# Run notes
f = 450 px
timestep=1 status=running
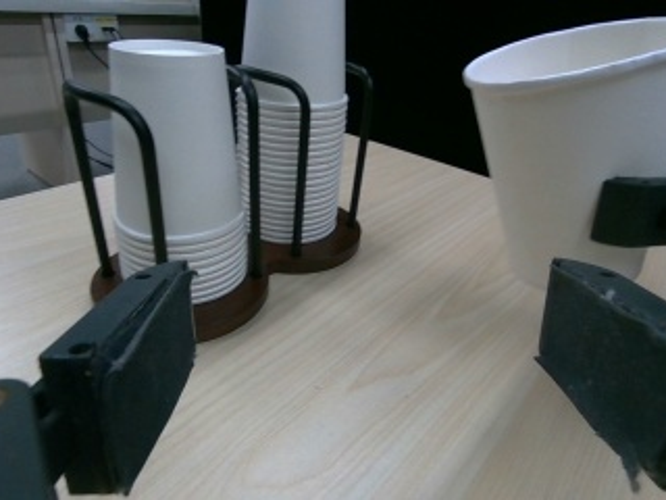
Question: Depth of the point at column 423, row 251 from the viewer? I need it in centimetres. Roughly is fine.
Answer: Roughly 36 centimeters.

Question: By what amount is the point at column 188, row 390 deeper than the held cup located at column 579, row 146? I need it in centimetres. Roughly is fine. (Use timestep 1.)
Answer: Roughly 7 centimeters.

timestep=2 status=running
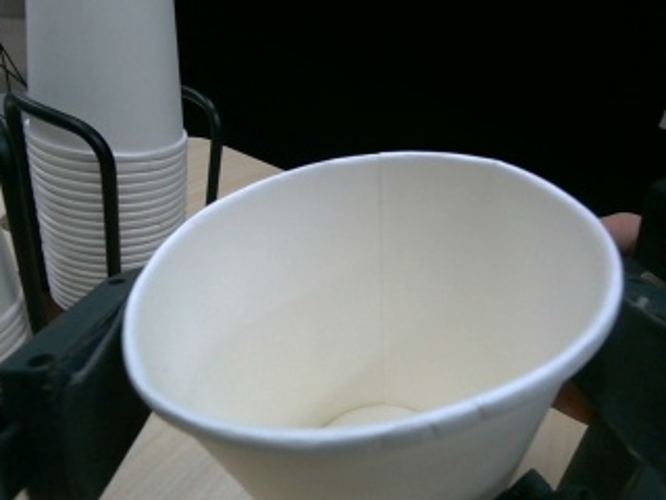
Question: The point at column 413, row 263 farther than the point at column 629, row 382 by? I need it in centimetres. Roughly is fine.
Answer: Roughly 3 centimeters.

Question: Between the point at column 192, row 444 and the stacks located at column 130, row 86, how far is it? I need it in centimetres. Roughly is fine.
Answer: Roughly 17 centimeters.

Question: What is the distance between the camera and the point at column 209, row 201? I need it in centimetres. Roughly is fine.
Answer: Roughly 26 centimeters.

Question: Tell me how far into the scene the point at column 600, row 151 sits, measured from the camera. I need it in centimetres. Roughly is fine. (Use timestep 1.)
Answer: Roughly 15 centimeters.

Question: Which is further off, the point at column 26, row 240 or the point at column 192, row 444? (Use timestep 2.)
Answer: The point at column 192, row 444.

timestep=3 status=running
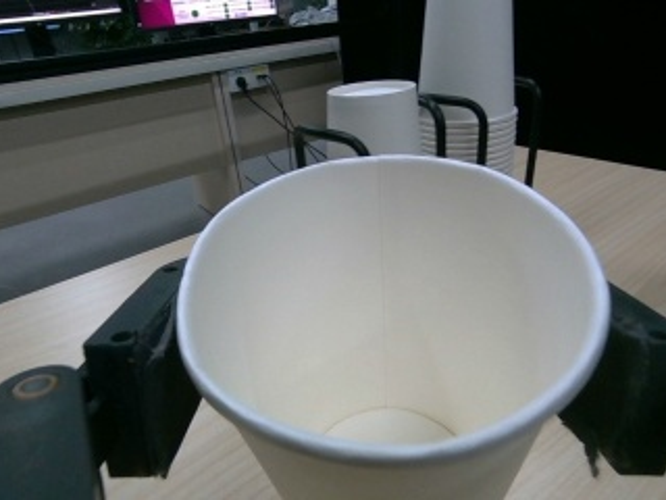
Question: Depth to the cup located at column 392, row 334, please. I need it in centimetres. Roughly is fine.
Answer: Roughly 12 centimeters.

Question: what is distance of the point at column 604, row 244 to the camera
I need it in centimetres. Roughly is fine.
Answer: Roughly 36 centimeters.

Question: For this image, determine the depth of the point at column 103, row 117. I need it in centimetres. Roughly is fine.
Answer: Roughly 143 centimeters.

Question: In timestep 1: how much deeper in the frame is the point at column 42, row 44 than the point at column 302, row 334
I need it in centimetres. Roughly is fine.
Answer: Roughly 114 centimeters.

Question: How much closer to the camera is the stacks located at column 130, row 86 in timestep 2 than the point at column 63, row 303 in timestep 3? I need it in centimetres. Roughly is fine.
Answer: 17 centimeters.

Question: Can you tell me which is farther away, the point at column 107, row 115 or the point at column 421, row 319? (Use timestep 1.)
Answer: The point at column 107, row 115.

